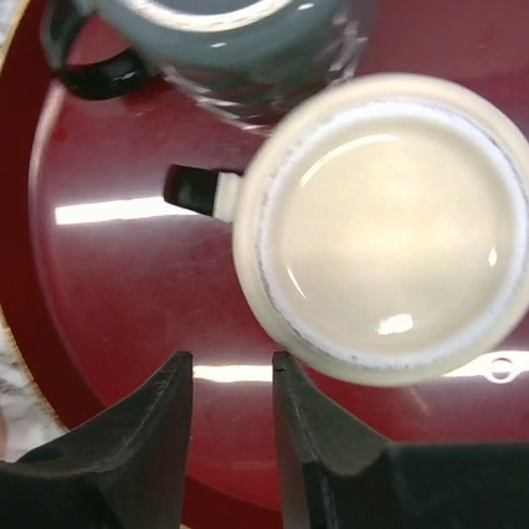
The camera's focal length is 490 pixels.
If this photo were cropped to just its left half, would most of the red plate @ (114,282) survive the crop? Answer: yes
If a robot told to pick up whichever of the grey mug @ (250,58) or the cream mug @ (390,211) is on the right grabbed the wrong one, which did it grab? Answer: the grey mug
To centre the cream mug @ (390,211) by trimming the frame, which side should I trim, right or left? Answer: left
If the robot shifts sideways to the camera's left, does it go away from or toward the red plate @ (114,282)? Answer: toward
